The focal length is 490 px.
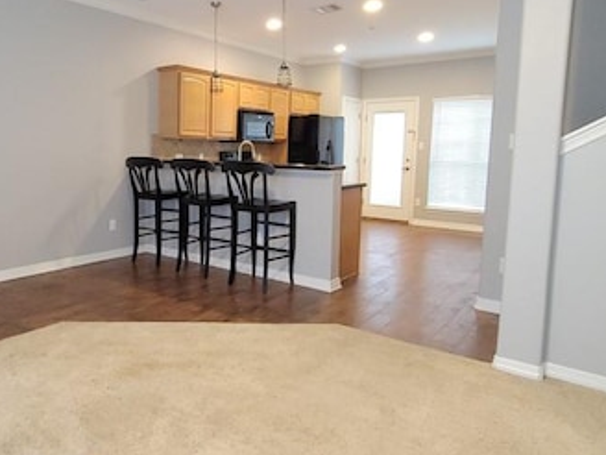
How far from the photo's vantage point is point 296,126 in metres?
7.55

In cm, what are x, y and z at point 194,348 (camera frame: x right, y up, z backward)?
(-66, -71, -291)

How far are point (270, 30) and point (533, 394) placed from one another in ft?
16.2

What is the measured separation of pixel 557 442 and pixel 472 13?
4665 millimetres

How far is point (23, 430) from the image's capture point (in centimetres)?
194

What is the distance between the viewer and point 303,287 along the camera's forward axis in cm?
441

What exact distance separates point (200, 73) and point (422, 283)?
10.7 feet

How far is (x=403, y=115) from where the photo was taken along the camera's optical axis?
846 cm

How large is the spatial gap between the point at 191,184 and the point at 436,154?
4729 millimetres

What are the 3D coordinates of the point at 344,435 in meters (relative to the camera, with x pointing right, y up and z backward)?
(0.14, -0.86, -2.22)

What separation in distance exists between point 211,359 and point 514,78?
299 centimetres

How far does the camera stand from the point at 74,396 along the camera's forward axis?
2237mm

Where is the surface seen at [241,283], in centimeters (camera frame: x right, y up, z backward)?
(-58, -48, -436)

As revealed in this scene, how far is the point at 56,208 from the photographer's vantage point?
14.2 feet

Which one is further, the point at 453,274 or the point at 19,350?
the point at 453,274

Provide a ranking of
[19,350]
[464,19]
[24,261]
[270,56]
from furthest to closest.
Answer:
[270,56] → [464,19] → [24,261] → [19,350]

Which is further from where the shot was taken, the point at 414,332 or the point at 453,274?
the point at 453,274

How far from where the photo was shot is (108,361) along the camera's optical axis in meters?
2.63

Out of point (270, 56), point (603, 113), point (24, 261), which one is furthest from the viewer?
point (270, 56)

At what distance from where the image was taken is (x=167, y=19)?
5280mm

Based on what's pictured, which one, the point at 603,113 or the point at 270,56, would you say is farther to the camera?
the point at 270,56

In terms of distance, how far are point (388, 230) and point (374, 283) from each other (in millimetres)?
3212

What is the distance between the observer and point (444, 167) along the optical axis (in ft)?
26.9
